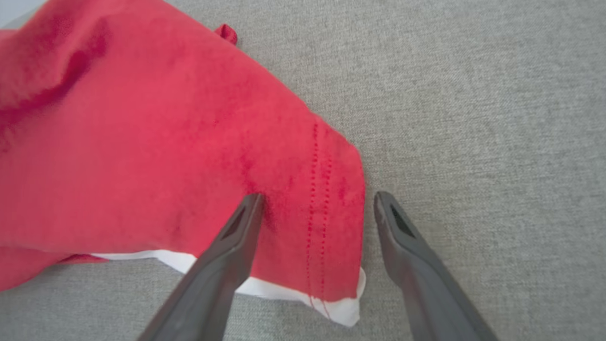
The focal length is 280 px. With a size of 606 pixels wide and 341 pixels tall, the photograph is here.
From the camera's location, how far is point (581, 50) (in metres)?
0.11

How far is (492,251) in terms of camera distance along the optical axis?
96mm

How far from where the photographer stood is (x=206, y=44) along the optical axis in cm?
13.1

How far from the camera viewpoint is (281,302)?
11.8cm

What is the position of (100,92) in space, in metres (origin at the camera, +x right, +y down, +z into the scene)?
(-0.095, -0.036, 0.140)

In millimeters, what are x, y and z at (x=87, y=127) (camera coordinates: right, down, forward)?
(-103, -20, 142)

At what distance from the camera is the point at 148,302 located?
0.14 meters

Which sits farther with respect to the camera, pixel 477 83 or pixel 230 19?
pixel 230 19

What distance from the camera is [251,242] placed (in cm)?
9.2

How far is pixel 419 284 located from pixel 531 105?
0.09 meters

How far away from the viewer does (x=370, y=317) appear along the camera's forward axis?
0.10 m

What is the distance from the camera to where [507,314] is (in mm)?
88

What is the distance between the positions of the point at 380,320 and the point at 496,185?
7.0cm

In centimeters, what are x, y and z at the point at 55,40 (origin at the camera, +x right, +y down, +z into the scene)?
(-11.2, -5.9, 13.5)

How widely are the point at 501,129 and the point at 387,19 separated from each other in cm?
8.3

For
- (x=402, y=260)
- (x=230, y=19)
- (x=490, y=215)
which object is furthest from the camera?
(x=230, y=19)

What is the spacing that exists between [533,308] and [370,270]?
0.06 m

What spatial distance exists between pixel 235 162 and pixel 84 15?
3.84 inches

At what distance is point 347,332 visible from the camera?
10.5 centimetres

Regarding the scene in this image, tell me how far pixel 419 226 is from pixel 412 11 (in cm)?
11.2

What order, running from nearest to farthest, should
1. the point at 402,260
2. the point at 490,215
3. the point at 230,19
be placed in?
1. the point at 402,260
2. the point at 490,215
3. the point at 230,19

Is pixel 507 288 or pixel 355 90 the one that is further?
pixel 355 90

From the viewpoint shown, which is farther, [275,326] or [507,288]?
[275,326]
